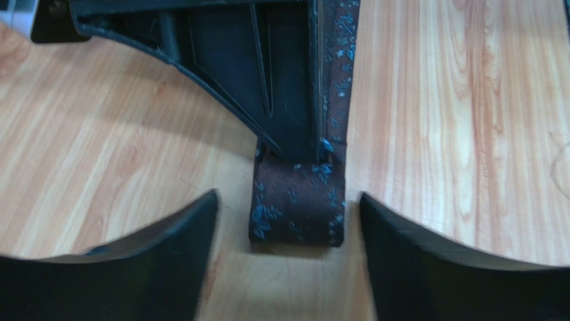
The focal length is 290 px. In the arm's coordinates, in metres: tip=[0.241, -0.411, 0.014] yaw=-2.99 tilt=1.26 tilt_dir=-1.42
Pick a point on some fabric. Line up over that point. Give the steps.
Fabric: pixel (297, 202)
Spot straight below the gripper: (287, 200)
Gap right in the image ≈ 0.005 m
Gap up in the image ≈ -0.005 m
Image right, in the arm's axes = (cos(yaw), sin(yaw)) = (cos(-2.99), sin(-2.99)) = (-0.989, -0.151)
Image up, in the arm's axes = (-sin(yaw), cos(yaw)) = (0.151, -0.989)
Move = gap right × image right + gap up × image up = 0.005 × (-0.989, -0.151) + (-0.005) × (0.151, -0.989) = (-0.006, 0.004) m
Target = tip + move = (0.241, -0.411) + (-0.006, 0.004) = (0.235, -0.407) m
Length of the move = √((-0.006)² + 0.004²) = 0.007 m
Already lined up (within 0.02 m)? 0.007 < 0.02, so yes
